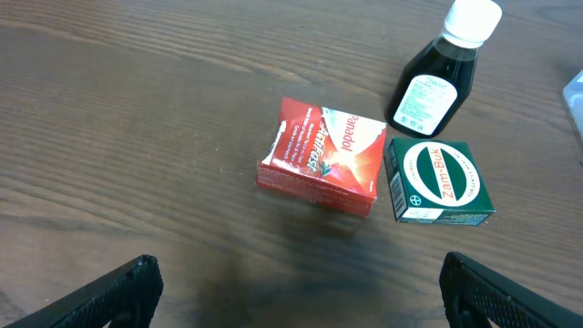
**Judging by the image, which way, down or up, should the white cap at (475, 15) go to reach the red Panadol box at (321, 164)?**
down

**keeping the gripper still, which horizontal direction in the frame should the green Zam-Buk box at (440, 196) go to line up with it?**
left

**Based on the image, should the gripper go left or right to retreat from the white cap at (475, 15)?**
left

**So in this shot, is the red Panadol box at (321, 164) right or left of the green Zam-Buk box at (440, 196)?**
left

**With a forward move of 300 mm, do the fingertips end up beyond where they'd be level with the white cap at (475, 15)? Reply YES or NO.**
YES

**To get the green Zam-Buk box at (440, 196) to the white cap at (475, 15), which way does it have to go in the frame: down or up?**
up

